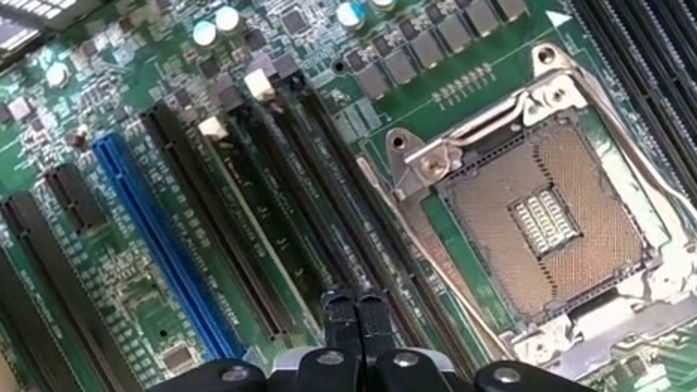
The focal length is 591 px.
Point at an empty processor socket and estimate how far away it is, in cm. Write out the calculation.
Location: (549, 219)
Edges: (501, 146), (591, 296)
Apparent span = √((591 - 501)² + (296 - 146)²) = 175 px
Actual span ≈ 5.8 cm
Distance = focal length × actual span / apparent span = 591 × 5.8 / 175 = 19.6 cm
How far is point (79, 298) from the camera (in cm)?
21.2
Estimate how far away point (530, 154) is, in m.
0.195
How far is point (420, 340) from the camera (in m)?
0.196
